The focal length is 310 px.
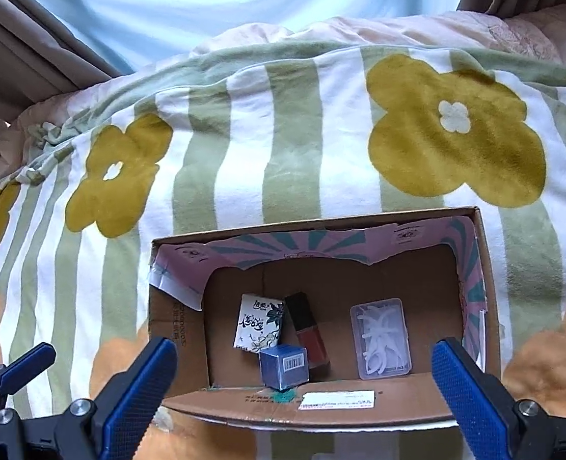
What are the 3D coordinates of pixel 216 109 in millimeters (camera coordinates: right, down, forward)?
(-111, -199, 482)

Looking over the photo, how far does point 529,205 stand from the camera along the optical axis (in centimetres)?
28.3

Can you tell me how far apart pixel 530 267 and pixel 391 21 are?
1.607 ft

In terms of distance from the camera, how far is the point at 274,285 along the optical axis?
13.90 inches

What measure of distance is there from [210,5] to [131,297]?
76.9 cm

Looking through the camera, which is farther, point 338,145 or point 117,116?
point 117,116

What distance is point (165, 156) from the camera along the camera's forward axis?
48.8 cm

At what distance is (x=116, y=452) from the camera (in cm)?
5.9

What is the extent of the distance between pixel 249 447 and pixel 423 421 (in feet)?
0.695

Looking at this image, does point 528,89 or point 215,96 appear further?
point 215,96

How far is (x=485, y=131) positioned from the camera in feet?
1.075

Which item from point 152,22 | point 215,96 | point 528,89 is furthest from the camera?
point 152,22

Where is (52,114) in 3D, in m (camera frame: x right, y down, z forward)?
(-0.691, -0.358, 0.697)

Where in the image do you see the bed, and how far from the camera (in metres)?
(301,134), 0.425 metres

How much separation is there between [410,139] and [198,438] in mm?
459

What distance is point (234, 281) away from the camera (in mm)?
368

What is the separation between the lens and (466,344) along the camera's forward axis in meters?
0.251

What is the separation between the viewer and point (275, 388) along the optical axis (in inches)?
11.17
